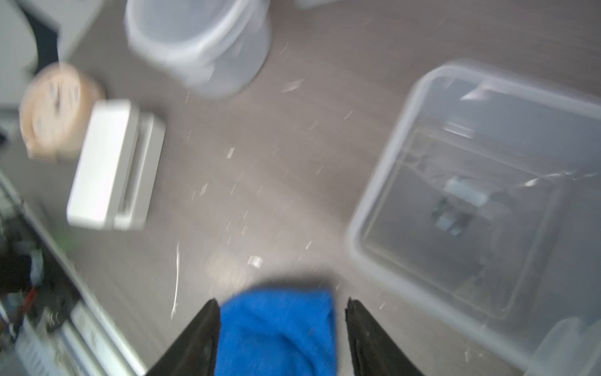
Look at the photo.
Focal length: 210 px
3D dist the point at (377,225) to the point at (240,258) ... 16.1 centimeters.
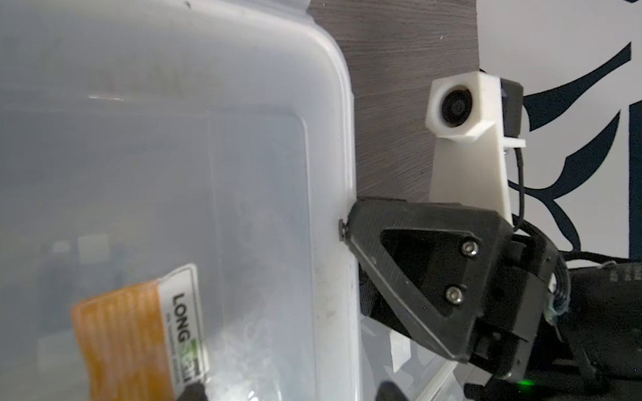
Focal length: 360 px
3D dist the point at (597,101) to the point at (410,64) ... 25.4 centimeters.
